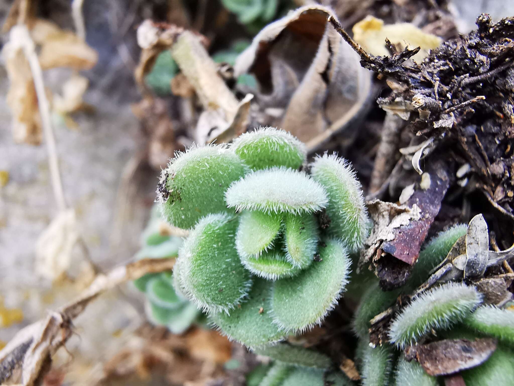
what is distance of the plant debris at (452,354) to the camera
The plant debris at (452,354) sits about 52 millimetres away.
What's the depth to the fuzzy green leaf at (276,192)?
Its depth is about 55 millimetres.
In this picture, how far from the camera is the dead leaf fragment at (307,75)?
Close to 76 millimetres.
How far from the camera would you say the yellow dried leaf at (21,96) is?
About 99 millimetres.
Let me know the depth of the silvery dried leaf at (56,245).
It's 95 millimetres away.
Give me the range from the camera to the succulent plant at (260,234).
Estimated at 58 millimetres.
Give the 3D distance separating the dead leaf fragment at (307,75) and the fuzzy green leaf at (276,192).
The distance is about 29 millimetres.
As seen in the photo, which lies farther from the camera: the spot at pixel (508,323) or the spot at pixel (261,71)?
The spot at pixel (261,71) is deeper.
